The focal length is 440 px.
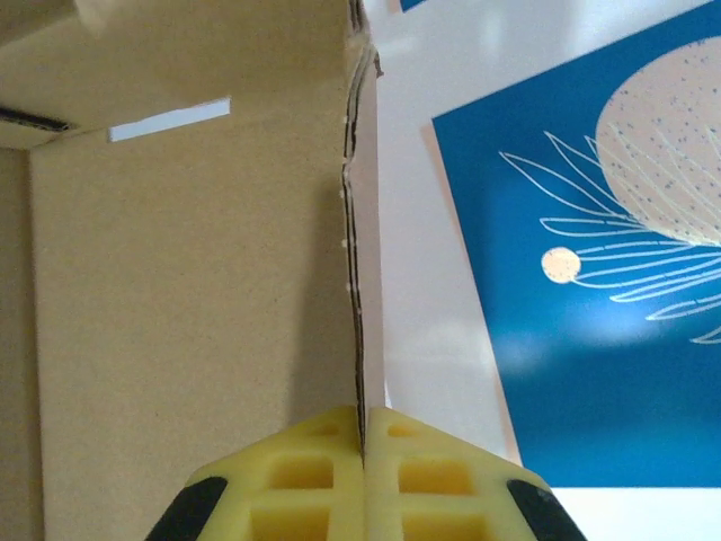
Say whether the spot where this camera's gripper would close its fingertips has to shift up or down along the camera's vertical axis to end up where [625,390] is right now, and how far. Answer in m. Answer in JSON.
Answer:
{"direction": "down", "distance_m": 0.083}

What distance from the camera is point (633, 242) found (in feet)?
1.35

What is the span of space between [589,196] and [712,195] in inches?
3.75

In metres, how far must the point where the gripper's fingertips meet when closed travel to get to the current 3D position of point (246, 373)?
0.04

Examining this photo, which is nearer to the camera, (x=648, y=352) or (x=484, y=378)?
(x=648, y=352)

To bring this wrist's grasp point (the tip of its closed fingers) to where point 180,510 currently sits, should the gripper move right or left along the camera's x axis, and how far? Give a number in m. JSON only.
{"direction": "left", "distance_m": 0.024}

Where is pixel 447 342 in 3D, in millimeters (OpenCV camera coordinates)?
(101, 81, 502)

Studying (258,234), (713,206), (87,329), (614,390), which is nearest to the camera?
(258,234)

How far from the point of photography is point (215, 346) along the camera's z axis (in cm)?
12.3

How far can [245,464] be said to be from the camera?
68mm

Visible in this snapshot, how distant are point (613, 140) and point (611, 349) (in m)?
0.20

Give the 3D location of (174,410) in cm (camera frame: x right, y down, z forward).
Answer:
(-5.4, 4.1, 12.8)

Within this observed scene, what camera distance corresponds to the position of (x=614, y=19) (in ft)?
1.31

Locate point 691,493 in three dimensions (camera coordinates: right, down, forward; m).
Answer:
(0.310, 0.207, 0.409)

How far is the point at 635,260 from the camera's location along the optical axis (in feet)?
1.35

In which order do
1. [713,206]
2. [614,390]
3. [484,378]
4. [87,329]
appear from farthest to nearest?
[484,378], [614,390], [713,206], [87,329]

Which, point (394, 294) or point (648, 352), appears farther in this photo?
point (394, 294)

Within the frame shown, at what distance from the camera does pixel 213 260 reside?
0.12m

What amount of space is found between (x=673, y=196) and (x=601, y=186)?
0.06 m

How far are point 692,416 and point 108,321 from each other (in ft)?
1.58

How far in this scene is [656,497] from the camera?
16.60 inches

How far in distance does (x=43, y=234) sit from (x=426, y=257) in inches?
15.79

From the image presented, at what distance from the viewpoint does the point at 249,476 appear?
0.07 m

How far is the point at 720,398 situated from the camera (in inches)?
15.42

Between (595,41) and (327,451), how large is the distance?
1.552ft

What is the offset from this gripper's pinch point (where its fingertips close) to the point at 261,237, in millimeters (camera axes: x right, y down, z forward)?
(-27, -42, 24)
